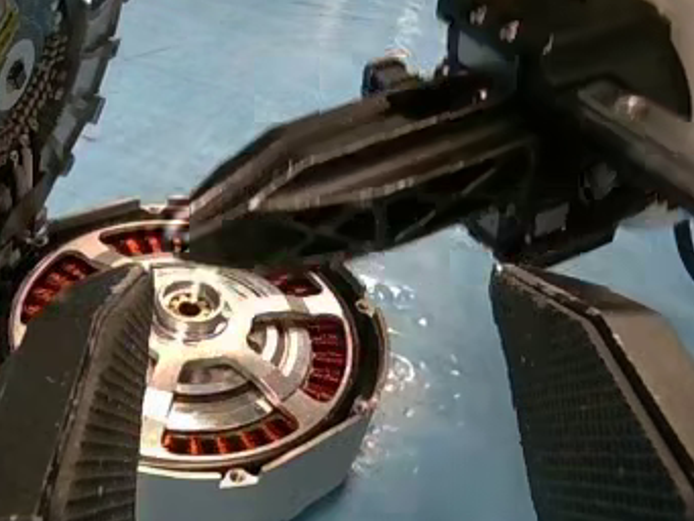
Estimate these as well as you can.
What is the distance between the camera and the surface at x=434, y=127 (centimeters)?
around 16.6 centimeters
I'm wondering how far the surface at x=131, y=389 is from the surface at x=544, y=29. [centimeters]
around 11.4 centimeters
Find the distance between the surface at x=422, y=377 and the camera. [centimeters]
around 23.6 centimeters
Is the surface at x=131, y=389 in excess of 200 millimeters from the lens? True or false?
false
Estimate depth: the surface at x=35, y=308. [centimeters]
around 17.7 centimeters
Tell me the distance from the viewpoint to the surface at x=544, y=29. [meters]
around 0.162 meters
